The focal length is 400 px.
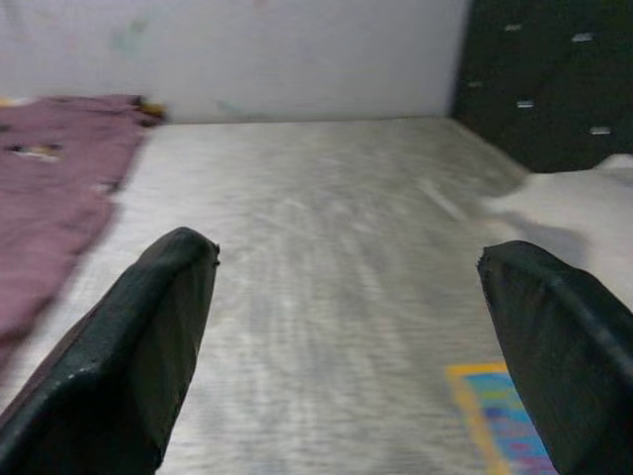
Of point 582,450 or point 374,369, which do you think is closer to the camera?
point 582,450

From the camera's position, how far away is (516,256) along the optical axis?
0.291 ft

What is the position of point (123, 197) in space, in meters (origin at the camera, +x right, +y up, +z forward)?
(-0.458, 0.086, 0.958)

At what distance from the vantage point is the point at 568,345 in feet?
0.231

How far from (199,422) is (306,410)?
13.1cm

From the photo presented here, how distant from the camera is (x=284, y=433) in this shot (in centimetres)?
47.9

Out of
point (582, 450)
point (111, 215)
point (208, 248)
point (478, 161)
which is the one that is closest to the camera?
point (582, 450)

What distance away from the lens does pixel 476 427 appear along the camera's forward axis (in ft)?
1.600

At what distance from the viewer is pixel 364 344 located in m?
0.595

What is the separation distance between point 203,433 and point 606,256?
0.608 m

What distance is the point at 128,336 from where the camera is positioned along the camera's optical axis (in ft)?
0.198

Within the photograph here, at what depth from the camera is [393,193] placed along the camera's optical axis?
39.78 inches

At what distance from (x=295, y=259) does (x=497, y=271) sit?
2.229ft

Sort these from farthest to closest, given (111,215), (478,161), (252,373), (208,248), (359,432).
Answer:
1. (478,161)
2. (111,215)
3. (252,373)
4. (359,432)
5. (208,248)

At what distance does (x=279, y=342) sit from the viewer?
0.596m

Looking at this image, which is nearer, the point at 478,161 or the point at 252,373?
the point at 252,373

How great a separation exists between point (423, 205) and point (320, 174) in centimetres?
29.1

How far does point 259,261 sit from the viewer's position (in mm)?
760

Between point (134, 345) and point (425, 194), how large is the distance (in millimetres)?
1003

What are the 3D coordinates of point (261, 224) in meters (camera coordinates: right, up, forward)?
(-0.118, 0.021, 0.872)

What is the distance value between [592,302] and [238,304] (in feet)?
2.061

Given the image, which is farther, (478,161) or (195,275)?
(478,161)

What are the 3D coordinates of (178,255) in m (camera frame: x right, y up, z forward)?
(-0.027, -0.004, 0.080)
